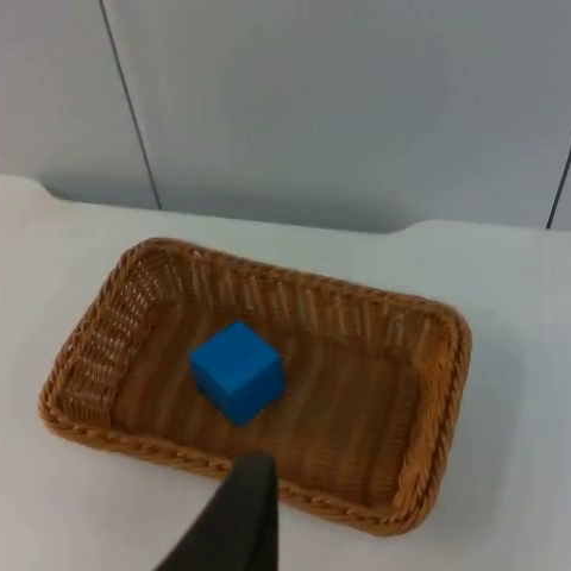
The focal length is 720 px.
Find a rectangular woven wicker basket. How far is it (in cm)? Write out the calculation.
Location: (430, 394)
Edge pixels: (81, 318), (453, 432)
Apparent span = √((453 − 81)² + (432 − 318)²) = 389 px
Physical span ≈ 30.3 cm
Depth = focal length × physical span ÷ apparent span = 720 × 30.3 ÷ 389 = 56.1 cm
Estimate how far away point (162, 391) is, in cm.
59.4
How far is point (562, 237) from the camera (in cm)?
70.6
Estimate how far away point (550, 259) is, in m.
0.69
